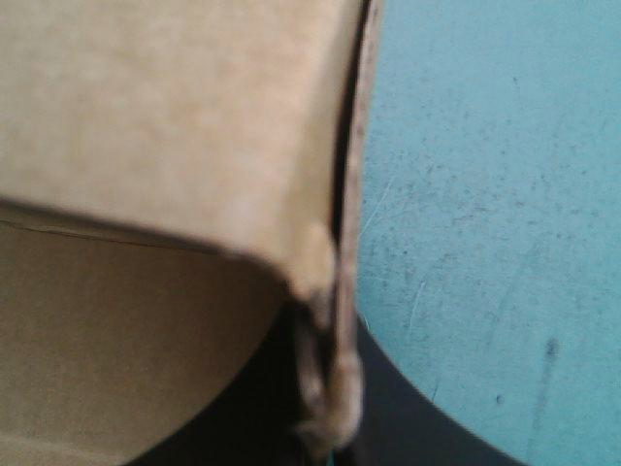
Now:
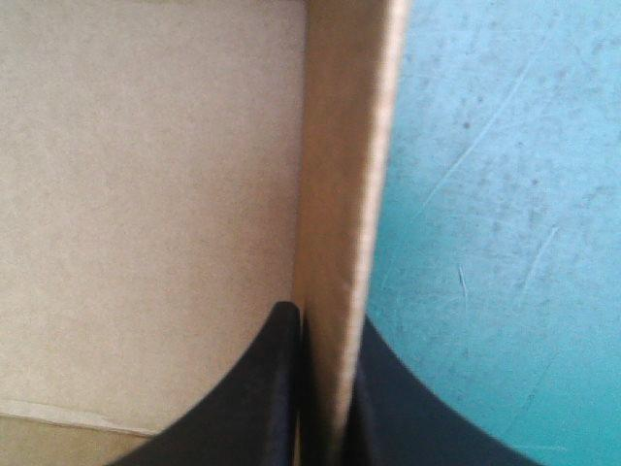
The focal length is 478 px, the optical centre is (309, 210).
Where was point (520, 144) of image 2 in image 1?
[392, 228]
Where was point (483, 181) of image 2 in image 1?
[372, 253]
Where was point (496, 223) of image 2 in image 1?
[384, 281]
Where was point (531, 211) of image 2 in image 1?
[405, 272]
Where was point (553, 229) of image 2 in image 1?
[422, 284]
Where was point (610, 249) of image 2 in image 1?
[461, 296]
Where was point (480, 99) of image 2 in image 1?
[365, 201]
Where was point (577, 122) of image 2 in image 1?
[425, 214]
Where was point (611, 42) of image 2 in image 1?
[437, 166]
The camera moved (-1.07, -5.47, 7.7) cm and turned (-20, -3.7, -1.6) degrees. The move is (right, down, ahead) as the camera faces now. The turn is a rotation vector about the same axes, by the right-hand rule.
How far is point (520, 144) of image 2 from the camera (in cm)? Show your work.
Match in image 1: (392, 228)
Lens distortion: small
With the camera's turn undone = (392, 228) rotated by (20, 3.7, 1.6) degrees = (431, 58)
Parallax in x = 431 - 520 = -89 px
Pixels from centre = 431 - 309 = 122 px
Depth = (focal length × move right - pixels from centre × move ahead) / parallax = (478 × (-1.07) - 122 × 7.7) / (-89) = (-511.46 - 939.4) / (-89) = -1450.86 / (-89) = 16.3 cm
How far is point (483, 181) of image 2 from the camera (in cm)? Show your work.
Match in image 1: (372, 253)
Lens distortion: small
With the camera's turn undone = (372, 253) rotated by (20, 3.7, 1.6) degrees = (408, 85)
Parallax in y = 85 - 181 = -96 px
Pixels from centre = 85 - 210 = -125 px
Depth = (focal length × move down - pixels from centre × move ahead) / parallax = (478 × (-5.47) - (-125) × 7.7) / (-96) = (-2614.66 - (-962.5)) / (-96) = -1652.16 / (-96) = 17.2 cm
